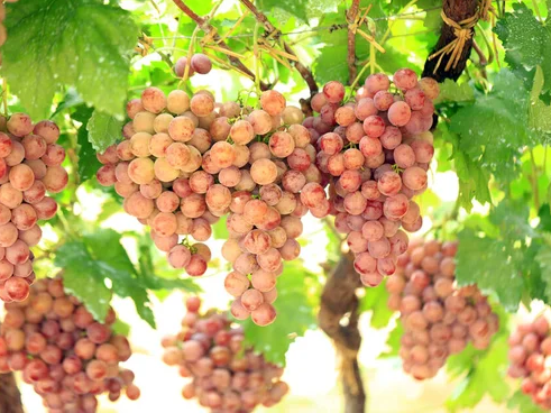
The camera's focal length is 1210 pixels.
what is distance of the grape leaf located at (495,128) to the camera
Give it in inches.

Looks like 47.1 in.

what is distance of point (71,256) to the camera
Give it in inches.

Looks like 53.8 in.

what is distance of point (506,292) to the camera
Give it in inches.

Looks like 54.2 in.

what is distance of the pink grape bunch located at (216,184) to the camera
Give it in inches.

Looks like 40.3 in.

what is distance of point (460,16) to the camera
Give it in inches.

Looks like 44.9 in.

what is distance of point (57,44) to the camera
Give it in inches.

Looks like 38.0 in.

